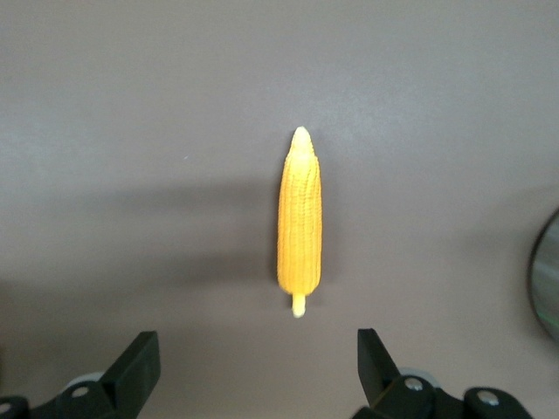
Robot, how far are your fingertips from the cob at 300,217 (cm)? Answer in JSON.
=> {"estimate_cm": 19.6}
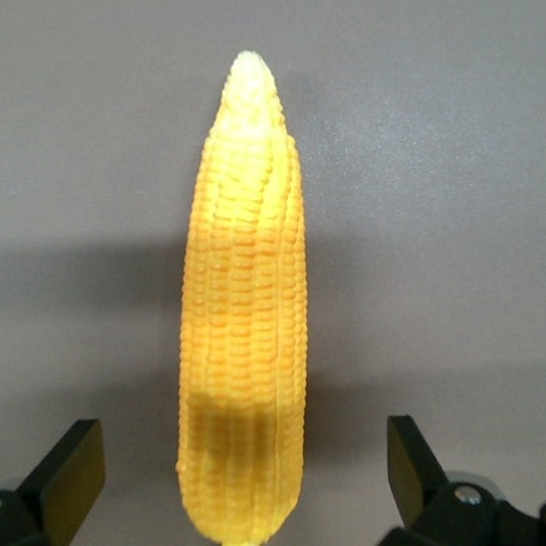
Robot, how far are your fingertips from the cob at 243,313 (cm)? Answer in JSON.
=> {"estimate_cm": 3.7}
